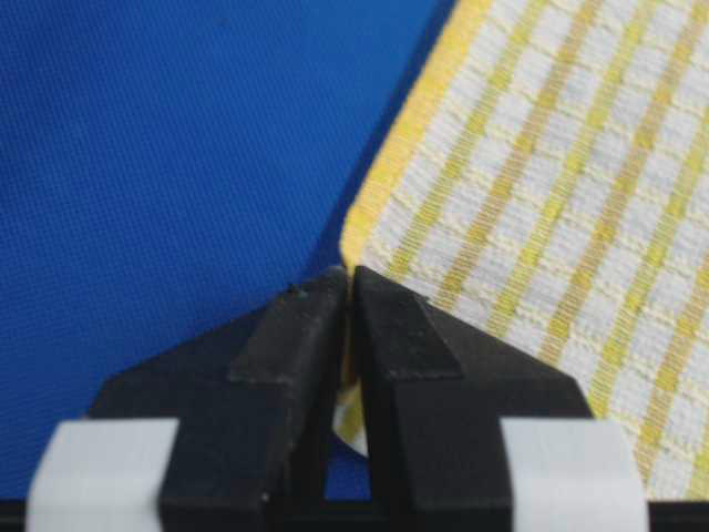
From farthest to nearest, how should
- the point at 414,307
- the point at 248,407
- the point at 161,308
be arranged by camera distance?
1. the point at 161,308
2. the point at 414,307
3. the point at 248,407

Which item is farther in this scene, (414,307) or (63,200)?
(63,200)

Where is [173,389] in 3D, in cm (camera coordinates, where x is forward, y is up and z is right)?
(8.4, -1.5, -2.0)

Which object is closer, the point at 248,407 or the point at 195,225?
the point at 248,407

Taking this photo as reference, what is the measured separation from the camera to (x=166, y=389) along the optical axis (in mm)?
84

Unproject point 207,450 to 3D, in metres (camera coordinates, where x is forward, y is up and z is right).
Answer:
(0.071, -0.019, -0.014)

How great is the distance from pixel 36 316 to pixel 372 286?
0.272 feet

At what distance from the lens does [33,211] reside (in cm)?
17.0

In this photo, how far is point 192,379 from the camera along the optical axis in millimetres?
89

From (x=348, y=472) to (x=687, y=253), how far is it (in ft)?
0.308

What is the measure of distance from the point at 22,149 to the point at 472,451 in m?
0.146

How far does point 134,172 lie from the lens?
173 millimetres

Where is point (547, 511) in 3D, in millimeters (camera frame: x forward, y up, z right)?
(64, -23, 19)

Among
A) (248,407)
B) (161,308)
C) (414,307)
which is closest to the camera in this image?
(248,407)

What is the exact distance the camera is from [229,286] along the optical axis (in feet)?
0.546

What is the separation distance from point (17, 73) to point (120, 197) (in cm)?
4.4

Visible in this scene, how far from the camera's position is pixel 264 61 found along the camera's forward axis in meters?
0.180

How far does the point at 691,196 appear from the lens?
16.8 cm

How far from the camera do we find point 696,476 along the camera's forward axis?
0.151 meters

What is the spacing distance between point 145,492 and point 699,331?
0.455 feet

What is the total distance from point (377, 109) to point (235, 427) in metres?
0.117

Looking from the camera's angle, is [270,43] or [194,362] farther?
[270,43]

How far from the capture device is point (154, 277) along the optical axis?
167mm
